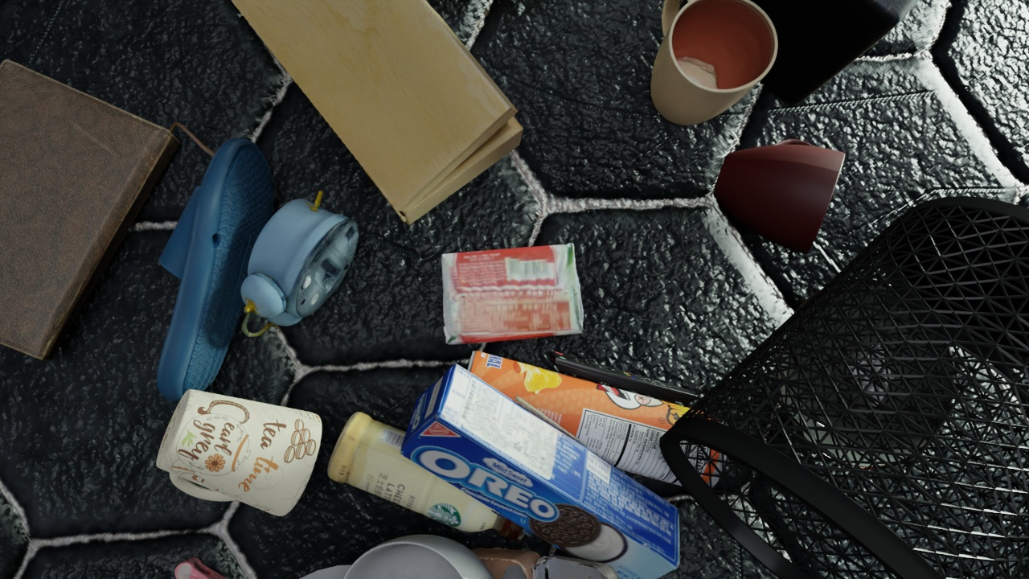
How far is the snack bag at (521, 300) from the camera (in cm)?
61.8
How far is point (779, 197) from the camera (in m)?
0.585
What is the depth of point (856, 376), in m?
0.588
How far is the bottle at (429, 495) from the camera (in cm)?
58.8
